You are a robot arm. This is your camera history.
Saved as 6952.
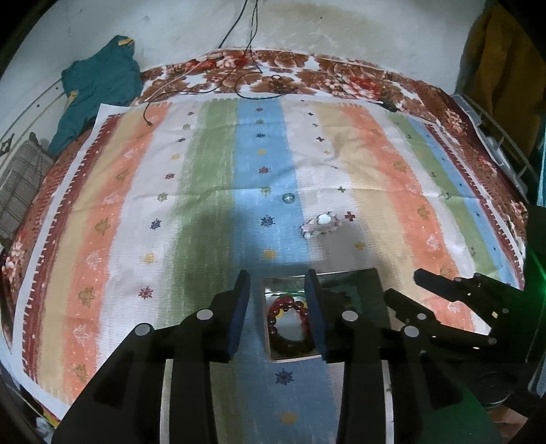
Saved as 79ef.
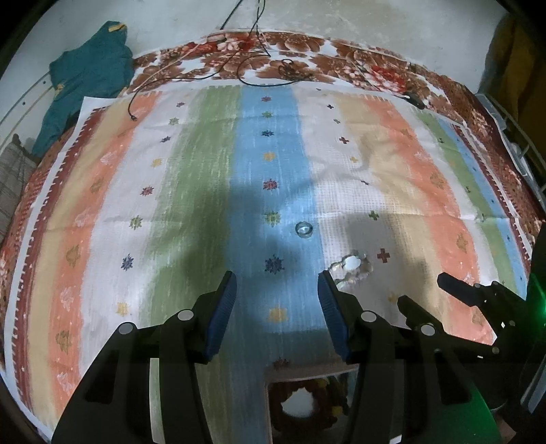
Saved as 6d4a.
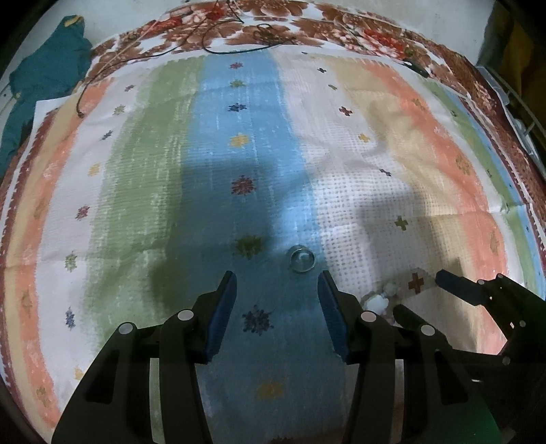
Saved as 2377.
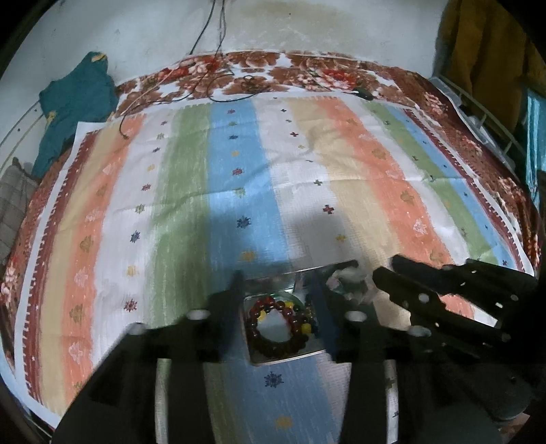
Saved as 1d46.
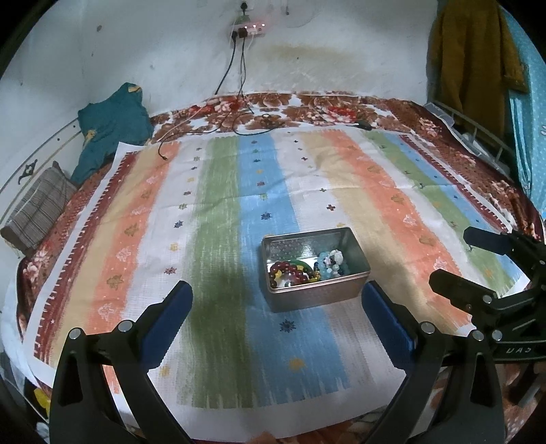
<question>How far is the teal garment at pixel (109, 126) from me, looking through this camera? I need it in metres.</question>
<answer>Around 0.636m.</answer>
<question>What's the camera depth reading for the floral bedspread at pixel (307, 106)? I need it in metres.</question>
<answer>Around 0.885m.</answer>
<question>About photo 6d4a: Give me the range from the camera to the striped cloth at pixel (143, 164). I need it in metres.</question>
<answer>Around 0.184m.</answer>
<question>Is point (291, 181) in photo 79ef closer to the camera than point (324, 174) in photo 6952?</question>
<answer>Yes.</answer>
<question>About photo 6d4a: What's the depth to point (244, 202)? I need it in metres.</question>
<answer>Around 0.174m.</answer>
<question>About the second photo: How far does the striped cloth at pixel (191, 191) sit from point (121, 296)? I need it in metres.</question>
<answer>Around 0.172m.</answer>
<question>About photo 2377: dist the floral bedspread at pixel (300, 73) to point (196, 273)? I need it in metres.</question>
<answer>Around 0.787m.</answer>
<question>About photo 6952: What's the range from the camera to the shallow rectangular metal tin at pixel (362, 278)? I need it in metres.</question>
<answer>Around 0.251m.</answer>
